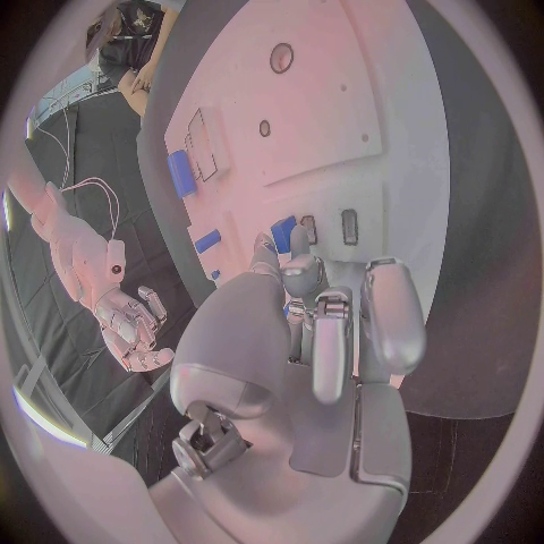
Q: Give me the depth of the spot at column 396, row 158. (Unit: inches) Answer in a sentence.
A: The depth at the spot at column 396, row 158 is 2.9 inches.
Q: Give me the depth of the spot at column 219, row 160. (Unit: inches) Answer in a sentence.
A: The depth at the spot at column 219, row 160 is 6.0 inches.
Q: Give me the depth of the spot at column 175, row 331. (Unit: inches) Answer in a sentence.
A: The depth at the spot at column 175, row 331 is 46.5 inches.
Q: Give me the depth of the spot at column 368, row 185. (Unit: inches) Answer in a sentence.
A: The depth at the spot at column 368, row 185 is 3.5 inches.
